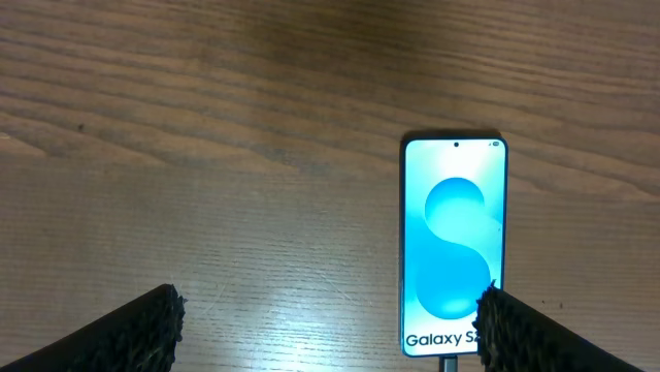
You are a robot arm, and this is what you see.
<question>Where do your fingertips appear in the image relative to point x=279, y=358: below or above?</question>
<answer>Above</answer>
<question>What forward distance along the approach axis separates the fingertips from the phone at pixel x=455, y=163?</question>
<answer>Around 14.2 centimeters</answer>
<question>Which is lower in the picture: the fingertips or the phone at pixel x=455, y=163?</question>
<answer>The fingertips</answer>
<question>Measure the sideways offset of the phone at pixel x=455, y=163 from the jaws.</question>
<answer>8.4 centimeters right</answer>
